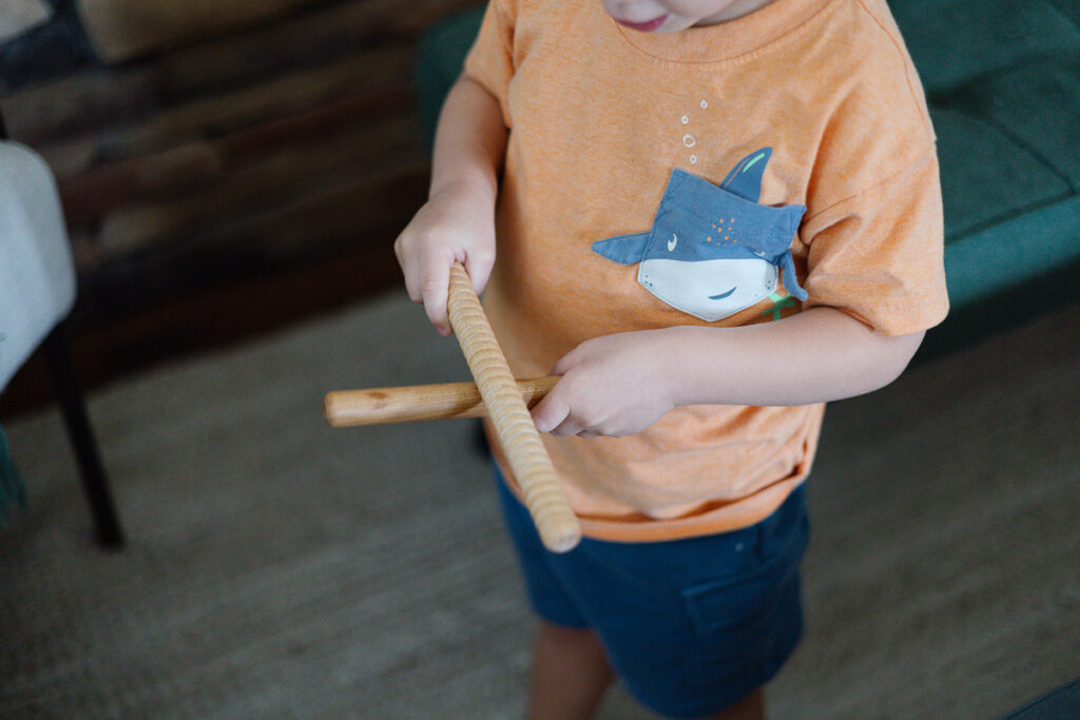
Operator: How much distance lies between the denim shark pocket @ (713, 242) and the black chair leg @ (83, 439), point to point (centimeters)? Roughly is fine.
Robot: 72 centimeters
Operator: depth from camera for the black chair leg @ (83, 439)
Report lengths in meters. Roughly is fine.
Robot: 1.34 meters
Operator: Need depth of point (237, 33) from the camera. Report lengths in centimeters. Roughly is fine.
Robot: 165 centimeters
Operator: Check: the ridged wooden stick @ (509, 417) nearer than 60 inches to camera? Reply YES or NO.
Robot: YES
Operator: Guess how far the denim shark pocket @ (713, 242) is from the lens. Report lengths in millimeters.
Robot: 856 millimeters
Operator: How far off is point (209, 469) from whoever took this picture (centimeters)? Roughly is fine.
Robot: 153 centimeters
